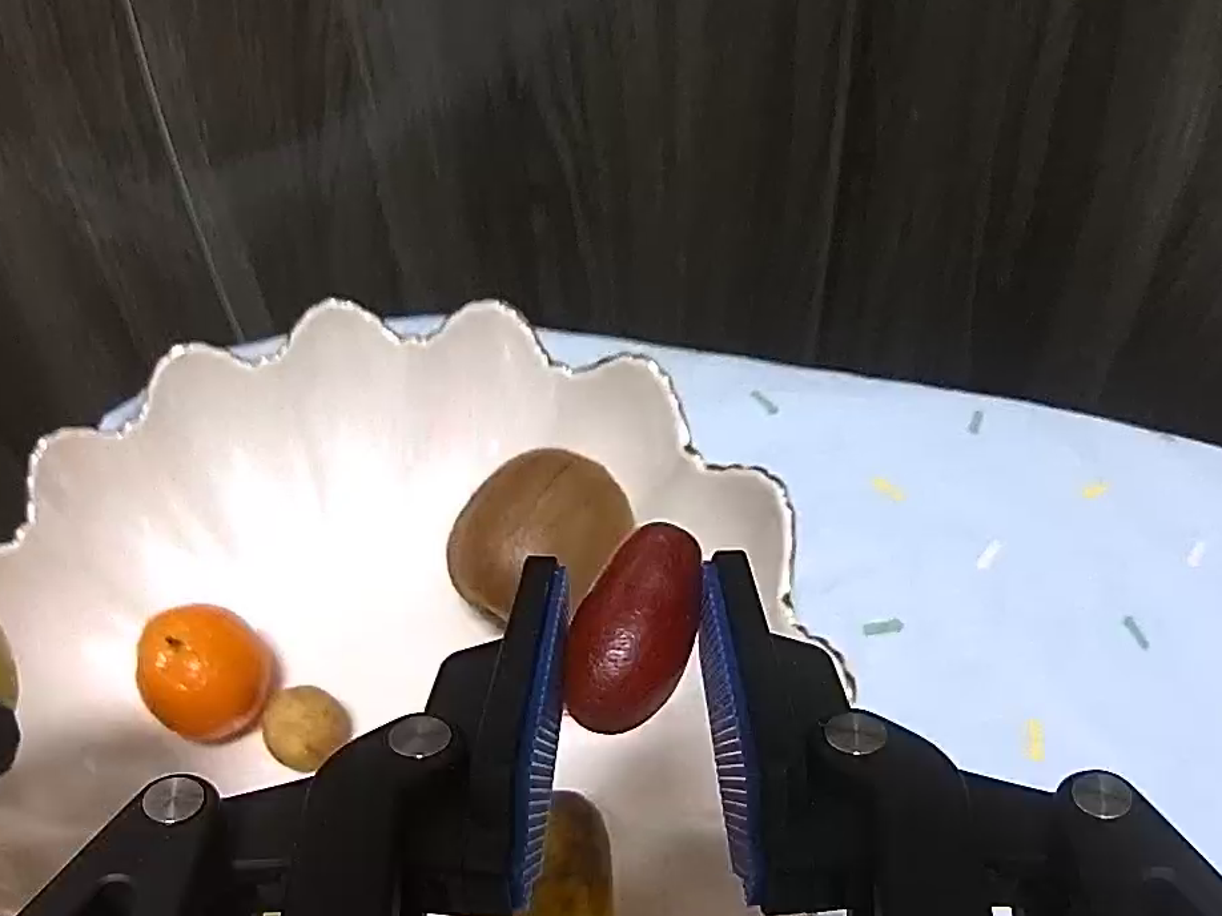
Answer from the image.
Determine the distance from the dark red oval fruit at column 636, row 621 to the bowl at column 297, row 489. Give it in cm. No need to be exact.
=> 22
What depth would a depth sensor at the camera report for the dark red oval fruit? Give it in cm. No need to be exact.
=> 11
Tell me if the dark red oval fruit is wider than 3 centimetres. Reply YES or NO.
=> NO.
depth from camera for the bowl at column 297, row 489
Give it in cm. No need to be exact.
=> 29
